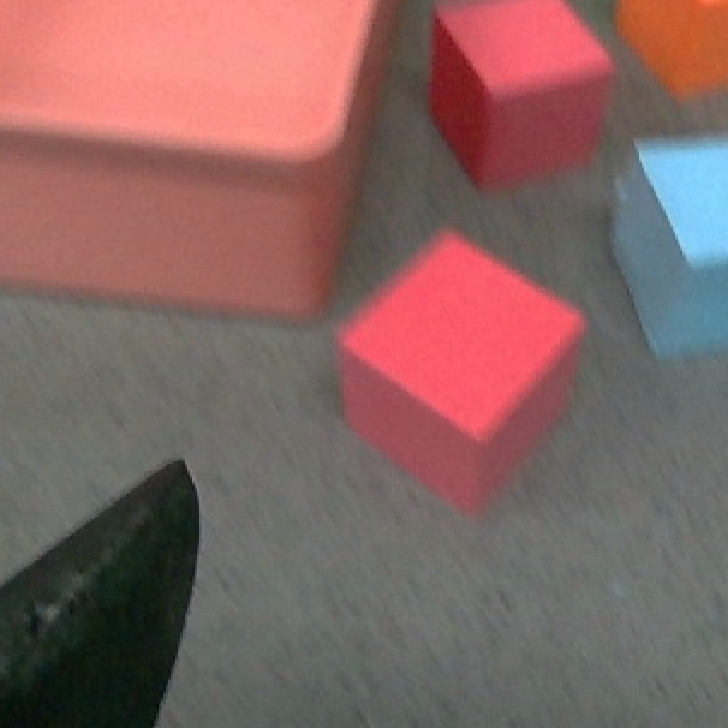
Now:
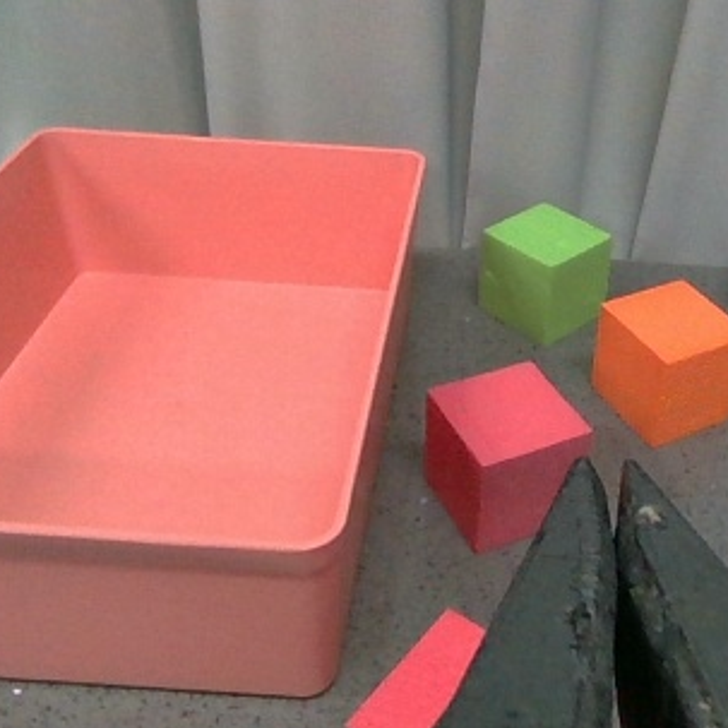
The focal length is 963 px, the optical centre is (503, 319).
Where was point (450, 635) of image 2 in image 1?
[452, 261]
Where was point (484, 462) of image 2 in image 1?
[493, 89]
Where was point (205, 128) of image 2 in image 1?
out of view
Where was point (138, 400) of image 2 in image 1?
[114, 9]
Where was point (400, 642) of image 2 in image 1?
[397, 274]
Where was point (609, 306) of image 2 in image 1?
out of view
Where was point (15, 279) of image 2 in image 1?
out of view
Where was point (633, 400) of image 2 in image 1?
[660, 43]
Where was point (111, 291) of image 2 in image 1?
out of view
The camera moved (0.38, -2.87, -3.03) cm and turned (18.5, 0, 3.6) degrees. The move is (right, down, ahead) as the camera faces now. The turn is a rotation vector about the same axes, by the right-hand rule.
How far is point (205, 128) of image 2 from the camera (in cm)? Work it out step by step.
In image 1: out of view, so can't triangulate
Estimated depth ≈ 68.6 cm
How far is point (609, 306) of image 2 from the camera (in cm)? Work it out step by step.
In image 1: out of view, so can't triangulate
Estimated depth ≈ 54.0 cm
